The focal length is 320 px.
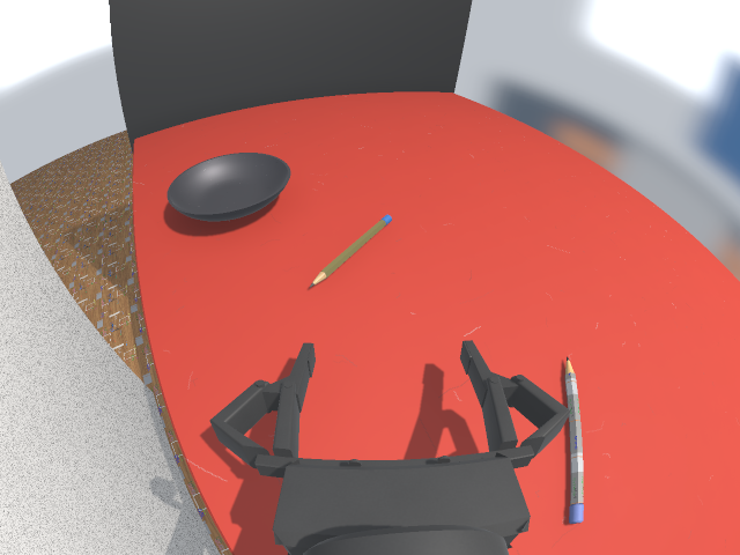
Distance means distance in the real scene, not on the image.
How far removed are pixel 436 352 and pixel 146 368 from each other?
1296 millimetres

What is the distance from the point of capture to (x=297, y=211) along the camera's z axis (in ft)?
1.070

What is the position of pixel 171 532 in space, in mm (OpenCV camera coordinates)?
(-473, 608, 476)

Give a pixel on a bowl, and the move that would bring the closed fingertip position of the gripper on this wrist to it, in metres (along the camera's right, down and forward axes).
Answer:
(229, 186), offset (-0.180, -0.155, 0.156)

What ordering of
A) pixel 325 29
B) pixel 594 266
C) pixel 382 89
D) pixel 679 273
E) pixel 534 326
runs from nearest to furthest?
1. pixel 534 326
2. pixel 594 266
3. pixel 679 273
4. pixel 325 29
5. pixel 382 89

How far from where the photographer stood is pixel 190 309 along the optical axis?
222 mm

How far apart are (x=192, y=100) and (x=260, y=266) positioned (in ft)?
1.673

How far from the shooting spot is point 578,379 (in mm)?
209

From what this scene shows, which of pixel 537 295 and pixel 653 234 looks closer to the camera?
pixel 537 295

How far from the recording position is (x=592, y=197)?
46.8 centimetres

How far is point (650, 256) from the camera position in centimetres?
36.1

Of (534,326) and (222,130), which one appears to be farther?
(222,130)

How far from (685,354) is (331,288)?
40.3 centimetres

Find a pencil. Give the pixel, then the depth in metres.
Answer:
(352, 250), 0.278 metres

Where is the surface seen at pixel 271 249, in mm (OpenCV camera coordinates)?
(-90, -26, 280)

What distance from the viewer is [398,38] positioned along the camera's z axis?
0.680m

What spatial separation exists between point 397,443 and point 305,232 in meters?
0.207

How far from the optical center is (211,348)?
0.661ft

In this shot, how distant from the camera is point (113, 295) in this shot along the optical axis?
1.253 m
